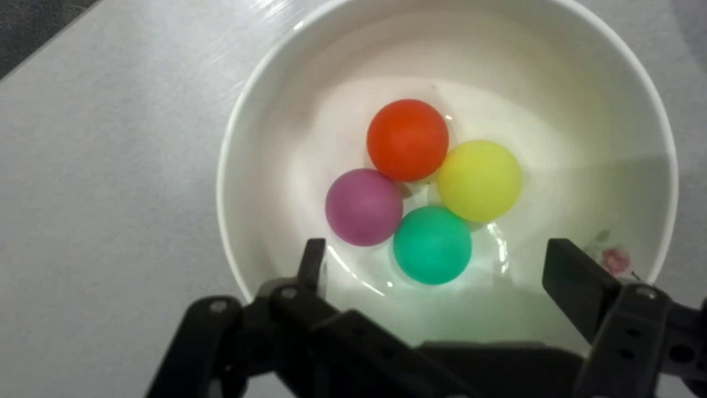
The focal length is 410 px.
Q: From this photo, how wide is the purple ball near (364, 207)?
A) 0.061 m B) 0.038 m C) 0.023 m
A: B
Q: How wide must the gripper open to fit around the yellow ball near (480, 181)?
A) 0.021 m B) 0.067 m C) 0.038 m
A: C
Q: distance the green ball near (432, 244) and the purple ball near (364, 207)
A) 0.079 m B) 0.017 m C) 0.008 m D) 0.036 m
A: D
Q: How wide does the hand have to open to take the red ball near (408, 140)?
A) 0.038 m B) 0.061 m
A: A
Q: i need the depth for the yellow ball near (480, 181)
A) 0.184 m B) 0.315 m C) 0.107 m
A: A
